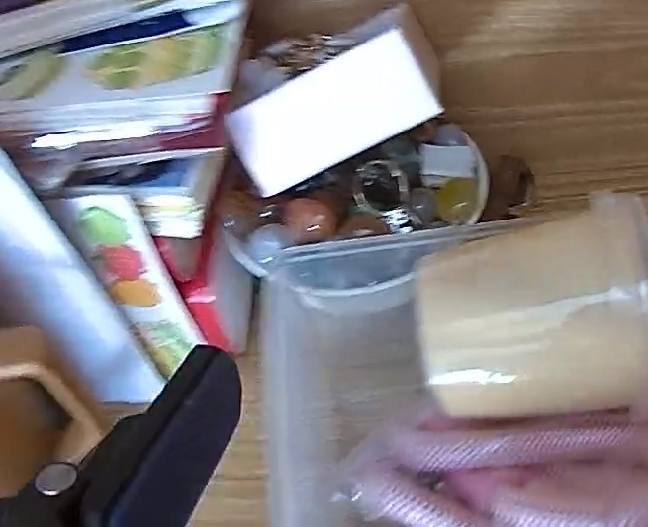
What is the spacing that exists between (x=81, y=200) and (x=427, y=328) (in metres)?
0.112

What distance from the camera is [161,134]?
17.7 cm

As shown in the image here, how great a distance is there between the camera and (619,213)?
0.145 m

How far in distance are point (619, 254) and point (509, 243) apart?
3.3 centimetres

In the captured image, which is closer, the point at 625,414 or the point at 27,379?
the point at 625,414

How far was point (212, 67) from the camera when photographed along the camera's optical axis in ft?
0.548

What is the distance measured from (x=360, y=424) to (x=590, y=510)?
12.1 centimetres

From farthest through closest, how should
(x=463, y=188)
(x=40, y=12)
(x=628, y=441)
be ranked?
(x=463, y=188)
(x=40, y=12)
(x=628, y=441)

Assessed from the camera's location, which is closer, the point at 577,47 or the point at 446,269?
the point at 446,269

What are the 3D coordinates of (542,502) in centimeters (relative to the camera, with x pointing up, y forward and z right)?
(-6.1, 13.5, 5.0)

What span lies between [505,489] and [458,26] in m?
0.195

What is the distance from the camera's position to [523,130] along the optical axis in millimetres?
286

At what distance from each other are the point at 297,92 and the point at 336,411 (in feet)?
0.409

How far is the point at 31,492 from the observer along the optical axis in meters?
0.076

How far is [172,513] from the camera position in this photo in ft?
0.289

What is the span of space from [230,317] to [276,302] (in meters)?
0.058

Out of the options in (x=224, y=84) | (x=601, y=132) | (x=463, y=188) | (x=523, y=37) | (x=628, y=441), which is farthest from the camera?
(x=601, y=132)

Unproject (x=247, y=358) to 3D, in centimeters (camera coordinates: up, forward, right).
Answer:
(-4.2, 26.6, -3.4)

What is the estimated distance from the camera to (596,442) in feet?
0.477

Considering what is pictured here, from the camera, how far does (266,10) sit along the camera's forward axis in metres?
0.250

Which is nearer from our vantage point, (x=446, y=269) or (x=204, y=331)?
(x=446, y=269)

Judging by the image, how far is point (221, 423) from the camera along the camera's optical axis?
4.28 inches

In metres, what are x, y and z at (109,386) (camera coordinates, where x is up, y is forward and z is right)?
(-0.054, 0.249, -0.094)
